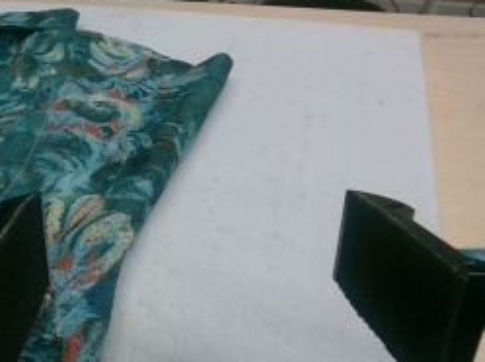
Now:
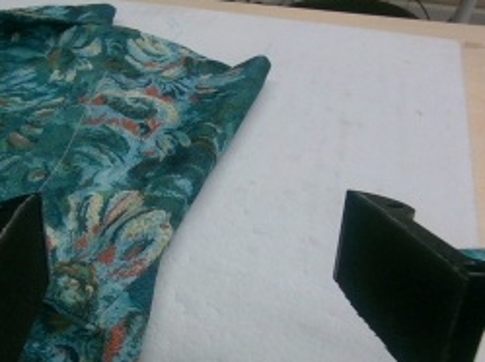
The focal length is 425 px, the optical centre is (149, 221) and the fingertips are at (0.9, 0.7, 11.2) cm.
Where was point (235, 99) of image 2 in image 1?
[196, 97]
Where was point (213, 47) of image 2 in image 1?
[176, 47]
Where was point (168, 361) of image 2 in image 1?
out of view
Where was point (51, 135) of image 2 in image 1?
[13, 143]
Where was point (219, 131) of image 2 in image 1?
[180, 130]
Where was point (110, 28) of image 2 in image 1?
[72, 32]
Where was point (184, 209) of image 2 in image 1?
[145, 211]
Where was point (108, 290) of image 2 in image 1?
[65, 298]
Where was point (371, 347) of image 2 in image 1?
[335, 340]
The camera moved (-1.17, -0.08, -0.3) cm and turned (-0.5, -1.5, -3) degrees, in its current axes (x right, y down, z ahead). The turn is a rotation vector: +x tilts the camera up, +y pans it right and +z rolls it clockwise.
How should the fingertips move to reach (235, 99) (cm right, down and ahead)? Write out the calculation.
Match in image 1: (196, 97)
Lens distortion: small
Corrected for the turn = (196, 97) rotated by (0.5, 1.5, 3) degrees = (214, 95)
Disparity in x = 214 - 235 = -21 px
Pixels from centre = 214 - 149 = 65 px
Depth = (focal length * move right - pixels from centre * move ahead) / disparity = (425 * (-1.17) - 65 * (-0.3)) / (-21) = (-497.25 - (-19.5)) / (-21) = -477.75 / (-21) = 22.8 cm
Right of the camera = (x - centre x) * depth / focal length = (235 - 149) * 22.8 / 425 = 4.6 cm
Down from the camera = (y - centre y) * depth / focal length = (99 - 221) * 22.8 / 425 = -6.5 cm
Offset = (right, down, depth) - fingertips = (4.6, -6.5, 22.8) - (0.9, 0.7, 11.2) = (3.7, -7.2, 11.6) cm
If I closed now, would that point be between the fingertips? no
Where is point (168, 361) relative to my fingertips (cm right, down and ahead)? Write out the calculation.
Match in image 1: out of view, so can't triangulate
Depth: about 14.7 cm
Right of the camera = (x - centre x) * depth / focal length = (168 - 149) * 14.7 / 425 = 0.7 cm
Down from the camera = (y - centre y) * depth / focal length = (361 - 221) * 14.7 / 425 = 4.8 cm
Offset = (right, down, depth) - fingertips = (0.7, 4.8, 14.7) - (0.9, 0.7, 11.2) = (-0.2, 4.1, 3.5) cm
If I closed now, would that point be between the fingertips? no
